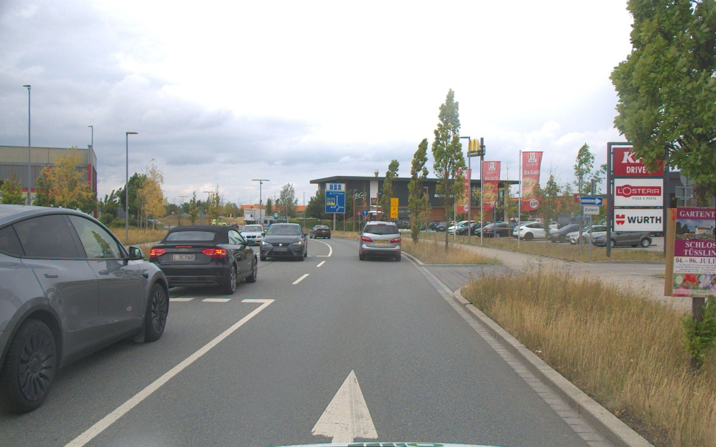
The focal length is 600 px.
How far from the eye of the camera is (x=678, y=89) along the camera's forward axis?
5.59 metres

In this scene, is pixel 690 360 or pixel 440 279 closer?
pixel 690 360

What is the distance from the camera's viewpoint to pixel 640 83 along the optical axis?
6.02m

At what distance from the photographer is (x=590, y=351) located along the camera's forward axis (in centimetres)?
611

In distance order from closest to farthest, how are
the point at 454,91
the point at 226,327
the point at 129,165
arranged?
the point at 226,327
the point at 454,91
the point at 129,165

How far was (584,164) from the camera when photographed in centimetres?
3283

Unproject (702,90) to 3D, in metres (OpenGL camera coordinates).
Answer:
(3.09, 1.12, -5.49)

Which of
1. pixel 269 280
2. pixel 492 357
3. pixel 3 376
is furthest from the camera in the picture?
pixel 269 280

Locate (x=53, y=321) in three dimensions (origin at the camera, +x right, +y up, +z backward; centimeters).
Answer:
(-263, -82, -510)

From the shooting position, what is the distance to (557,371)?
6015 millimetres

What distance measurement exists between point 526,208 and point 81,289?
128 feet

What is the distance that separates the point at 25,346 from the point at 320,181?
70068mm

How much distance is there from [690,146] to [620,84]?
0.97 m

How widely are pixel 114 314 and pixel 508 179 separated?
42265 millimetres

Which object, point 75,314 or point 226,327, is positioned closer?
point 75,314

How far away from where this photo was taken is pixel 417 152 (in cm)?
3742

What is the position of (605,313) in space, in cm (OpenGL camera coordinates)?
(368, -136, -919)

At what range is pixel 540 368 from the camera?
630cm

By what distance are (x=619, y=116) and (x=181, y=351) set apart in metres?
5.56

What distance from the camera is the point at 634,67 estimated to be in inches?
241

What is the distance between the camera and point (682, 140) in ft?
19.5

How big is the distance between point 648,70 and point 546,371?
300cm
